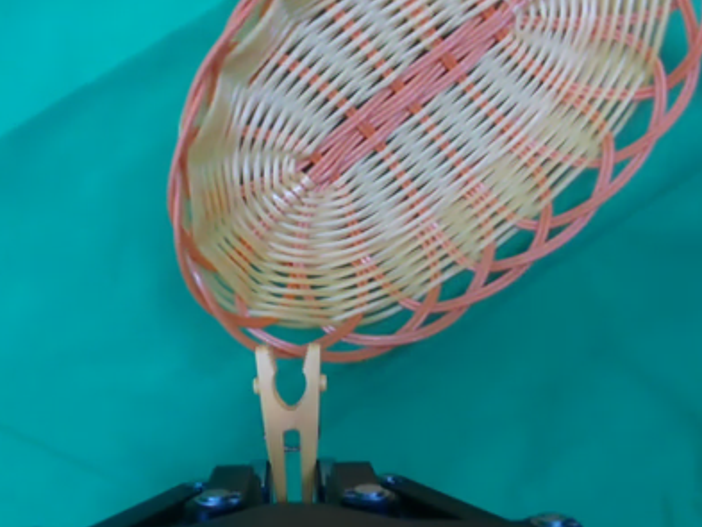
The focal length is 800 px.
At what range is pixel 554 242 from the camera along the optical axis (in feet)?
1.01

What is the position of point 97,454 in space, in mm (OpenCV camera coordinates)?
(-99, 75, 312)

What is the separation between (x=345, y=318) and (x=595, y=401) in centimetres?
16.4

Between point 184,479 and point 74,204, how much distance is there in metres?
0.12

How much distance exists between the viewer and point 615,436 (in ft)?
1.36

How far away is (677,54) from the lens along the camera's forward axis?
32.7 centimetres

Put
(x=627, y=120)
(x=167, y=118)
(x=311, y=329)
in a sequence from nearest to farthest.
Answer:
1. (x=167, y=118)
2. (x=311, y=329)
3. (x=627, y=120)

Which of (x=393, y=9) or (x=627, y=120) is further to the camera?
(x=627, y=120)

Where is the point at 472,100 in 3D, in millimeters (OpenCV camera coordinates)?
(46, -62, 311)

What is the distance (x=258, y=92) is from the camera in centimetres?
27.6

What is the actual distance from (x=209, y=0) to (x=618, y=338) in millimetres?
247

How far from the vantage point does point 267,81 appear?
27.5 centimetres

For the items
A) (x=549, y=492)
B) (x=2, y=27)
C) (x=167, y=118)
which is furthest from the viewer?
(x=549, y=492)

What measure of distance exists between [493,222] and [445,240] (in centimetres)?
2.0

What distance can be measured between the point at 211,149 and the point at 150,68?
3.5 cm

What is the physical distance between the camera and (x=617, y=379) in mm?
401

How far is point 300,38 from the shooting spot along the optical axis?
275 millimetres

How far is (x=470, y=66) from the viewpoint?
1.000 feet

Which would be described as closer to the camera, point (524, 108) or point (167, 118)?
point (167, 118)

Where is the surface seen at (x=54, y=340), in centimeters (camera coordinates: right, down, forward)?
(-10.8, 2.8, 29.0)

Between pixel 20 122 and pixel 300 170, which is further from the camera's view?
pixel 300 170

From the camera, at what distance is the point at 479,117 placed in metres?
0.31

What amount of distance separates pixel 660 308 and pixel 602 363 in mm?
38
